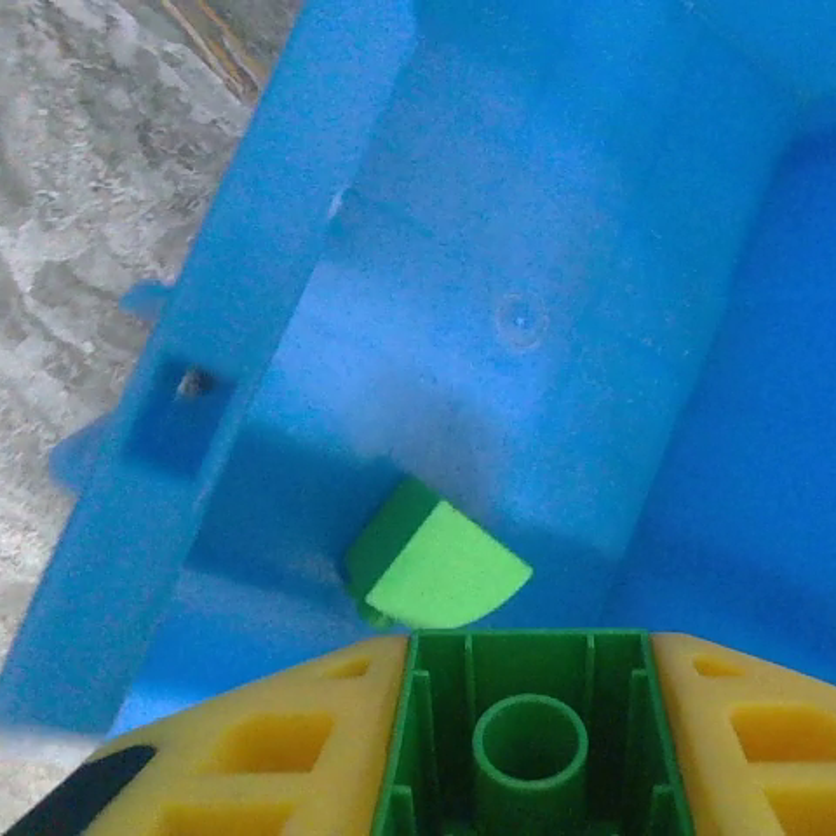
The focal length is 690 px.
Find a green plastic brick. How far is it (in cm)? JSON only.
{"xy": [530, 732], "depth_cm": 8.1}
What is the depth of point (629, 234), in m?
0.20
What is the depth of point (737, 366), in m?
0.21
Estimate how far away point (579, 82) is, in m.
0.19
